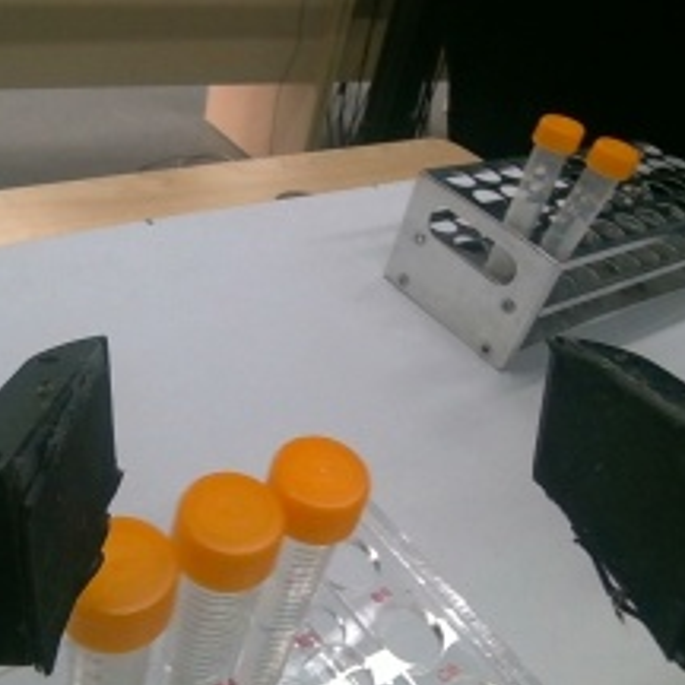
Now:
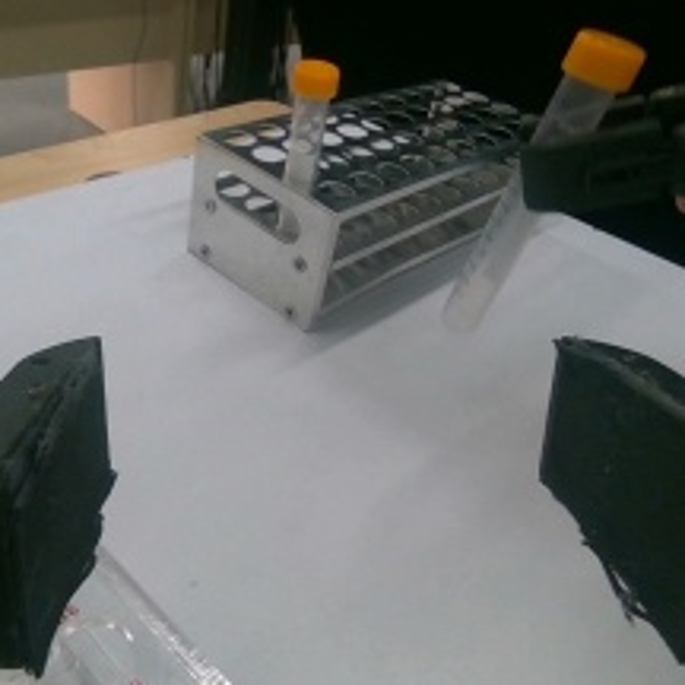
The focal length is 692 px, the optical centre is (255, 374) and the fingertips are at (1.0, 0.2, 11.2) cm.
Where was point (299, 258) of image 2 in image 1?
[508, 300]
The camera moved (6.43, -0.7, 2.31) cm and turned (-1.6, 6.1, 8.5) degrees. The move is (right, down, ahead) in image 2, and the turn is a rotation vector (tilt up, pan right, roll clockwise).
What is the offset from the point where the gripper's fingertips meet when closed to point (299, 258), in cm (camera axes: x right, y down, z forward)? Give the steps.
In image 1: (508, 300)
Lens distortion: small
With the camera's turn undone = (508, 300) rotated by (1.6, -6.1, -8.5) degrees = (414, 253)
Shift in x = 414 − 299 = 115 px
Pixels from centre = 414 − 255 = 159 px
Depth = (focal length × move right − pixels from centre × move ahead) / shift = (692 × 6.43 − 159 × 2.31) / 115 = (4449.56 − 367.29) / 115 = 4082.27 / 115 = 35.5 cm
Right of the camera = (x − centre x) × depth / focal length = (299 − 255) × 35.5 / 692 = 2.3 cm
Down from the camera = (y − centre y) × depth / focal length = (258 − 374) × 35.5 / 692 = -6.0 cm
From the fingertips = (right, down, depth) − fingertips = (2.3, -6.0, 35.5) − (1.0, 0.2, 11.2) = (1.3, -6.2, 24.3) cm
Between the fingers? no
